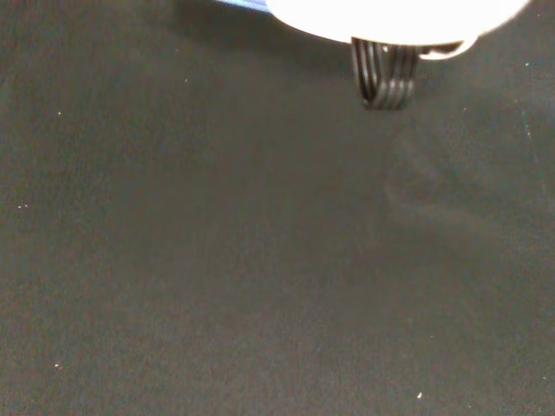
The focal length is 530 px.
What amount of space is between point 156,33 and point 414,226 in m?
0.190

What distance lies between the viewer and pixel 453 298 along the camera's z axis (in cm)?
30.5

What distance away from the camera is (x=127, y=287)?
31.1cm

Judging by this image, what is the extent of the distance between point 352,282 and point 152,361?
124mm

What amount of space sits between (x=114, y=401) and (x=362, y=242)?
170 mm

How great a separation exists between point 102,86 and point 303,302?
0.573 ft

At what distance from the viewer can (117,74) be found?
0.317m

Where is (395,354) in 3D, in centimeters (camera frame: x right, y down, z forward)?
(6.6, 8.3, 30.4)

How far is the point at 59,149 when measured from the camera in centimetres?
31.6

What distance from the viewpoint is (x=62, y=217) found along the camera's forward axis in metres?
0.314

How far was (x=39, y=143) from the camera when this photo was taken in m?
0.316

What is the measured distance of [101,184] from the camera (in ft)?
1.031

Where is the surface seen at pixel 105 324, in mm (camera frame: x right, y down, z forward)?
(-101, 67, 310)

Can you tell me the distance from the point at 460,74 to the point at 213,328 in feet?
0.677

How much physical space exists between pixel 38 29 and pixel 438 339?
0.974 feet

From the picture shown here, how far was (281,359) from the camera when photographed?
306 mm

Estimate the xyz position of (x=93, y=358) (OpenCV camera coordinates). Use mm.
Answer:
(-108, 87, 309)

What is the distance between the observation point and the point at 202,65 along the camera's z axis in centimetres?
31.5
